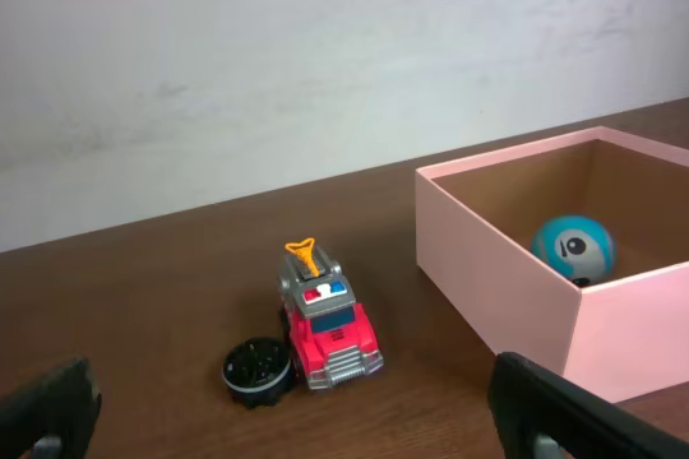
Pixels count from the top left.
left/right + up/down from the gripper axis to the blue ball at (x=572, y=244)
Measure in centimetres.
The alignment correction needed for the blue ball at (x=572, y=244) in the gripper's own frame is 20.6 cm to the right and 7.2 cm down.
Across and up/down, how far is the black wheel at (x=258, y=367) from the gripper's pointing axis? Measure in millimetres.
It's 28 mm to the left and 153 mm down.
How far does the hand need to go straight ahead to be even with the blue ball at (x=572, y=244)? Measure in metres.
About 0.201 m, forward only.
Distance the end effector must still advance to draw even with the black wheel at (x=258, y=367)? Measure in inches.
That'd be 6.2 in.
